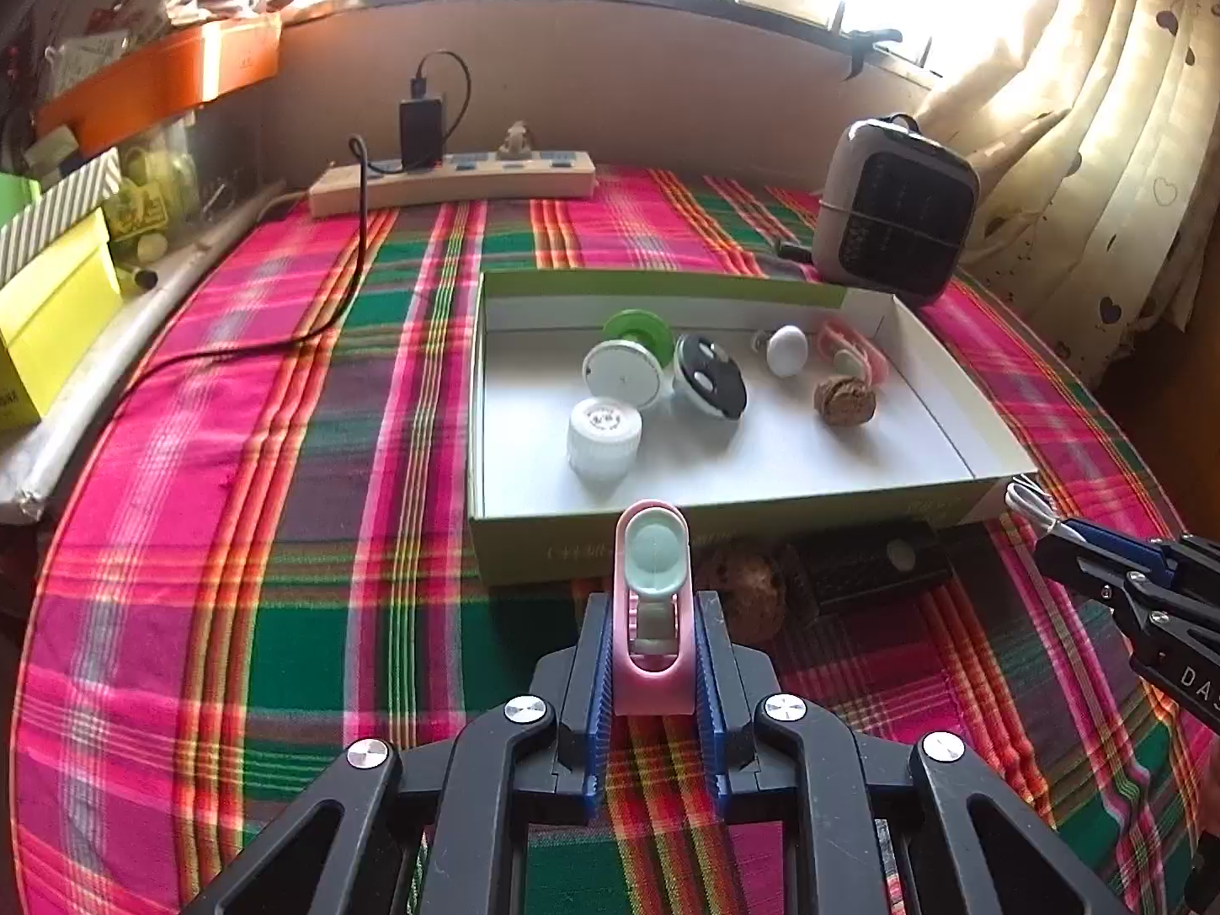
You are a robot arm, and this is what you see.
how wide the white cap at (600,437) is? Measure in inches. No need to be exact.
1 inch
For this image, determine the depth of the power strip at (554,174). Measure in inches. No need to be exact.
15 inches
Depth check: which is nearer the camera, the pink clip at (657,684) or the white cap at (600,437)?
the pink clip
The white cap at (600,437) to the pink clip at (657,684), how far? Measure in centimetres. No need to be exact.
10 centimetres
